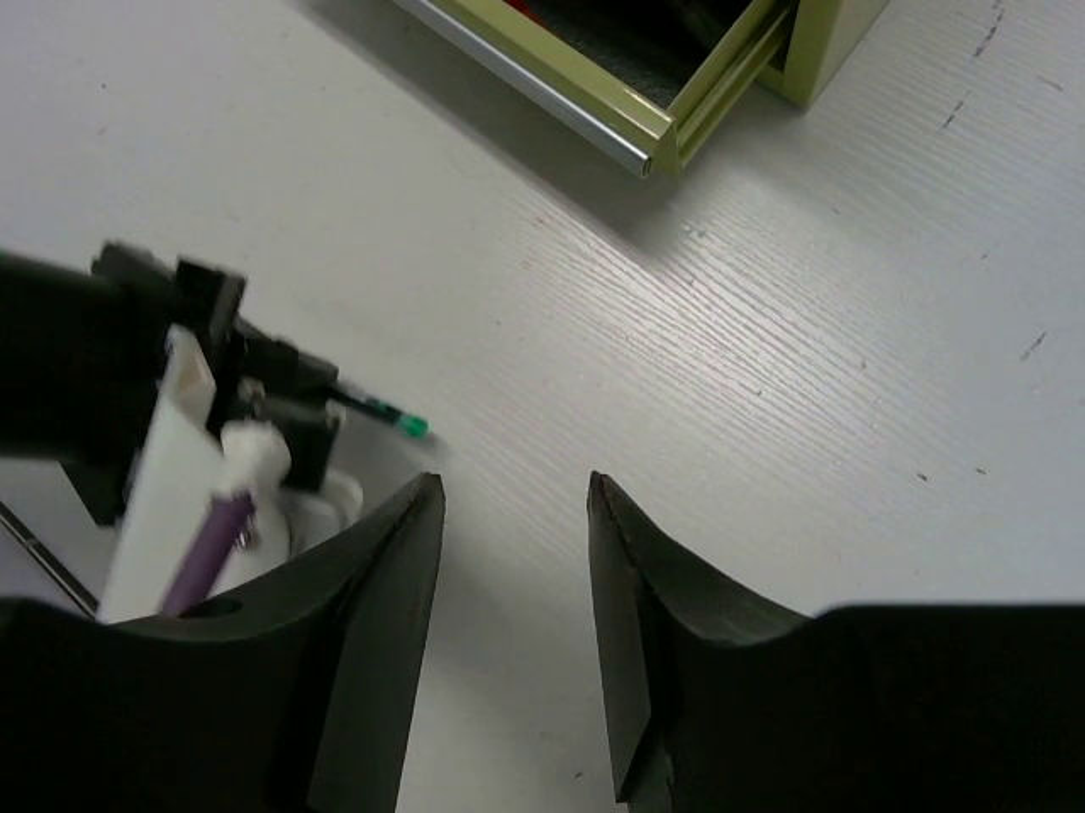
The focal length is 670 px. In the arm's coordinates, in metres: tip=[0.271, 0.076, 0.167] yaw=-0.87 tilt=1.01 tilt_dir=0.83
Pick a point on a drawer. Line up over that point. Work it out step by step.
Drawer: at (646, 58)
Where the gripper would land: (600, 491)
Offset right in the image ≈ 0.025 m
Offset up in the image ≈ 0.194 m
Image right, in the arm's axes = (cos(yaw), sin(yaw)) = (cos(-0.87), sin(-0.87)) = (0.645, -0.764)
Image up, in the arm's axes = (-sin(yaw), cos(yaw)) = (0.764, 0.645)
Move = offset right × image right + offset up × image up = 0.025 × (0.645, -0.764) + 0.194 × (0.764, 0.645) = (0.164, 0.106) m
Goal = tip + move = (0.271, 0.076) + (0.164, 0.106) = (0.435, 0.182) m
Length of the move = √(0.164² + 0.106²) = 0.195 m
Lined up before the move (within 0.02 m)? 0.195 ≥ 0.02, so no
